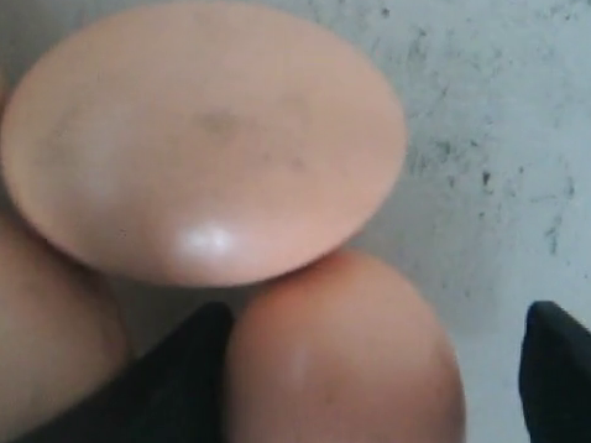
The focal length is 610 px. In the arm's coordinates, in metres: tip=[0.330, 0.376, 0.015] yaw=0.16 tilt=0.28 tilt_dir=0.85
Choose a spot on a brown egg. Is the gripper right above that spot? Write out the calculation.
Brown egg: pixel (348, 387)
Spot straight below the gripper: (378, 345)
Error right in the picture ≈ -0.013 m
Error up in the picture ≈ 0.009 m, ignoring height (the point only appears below the landing spot because of the viewpoint)
Picture right, in the arm's axes = (cos(yaw), sin(yaw)) = (cos(0.16), sin(0.16)) = (0.987, 0.159)
Picture up, in the arm's axes = (-sin(yaw), cos(yaw)) = (-0.159, 0.987)
Move = error right × picture right + error up × picture up = -0.013 × (0.987, 0.159) + 0.009 × (-0.159, 0.987) = (-0.014, 0.007) m
Target = tip + move = (0.330, 0.376) + (-0.014, 0.007) = (0.316, 0.383) m
Distance to move = √((-0.014)² + 0.007²) = 0.016 m
Lined up (within 0.02 m)? 0.016 < 0.02, so yes
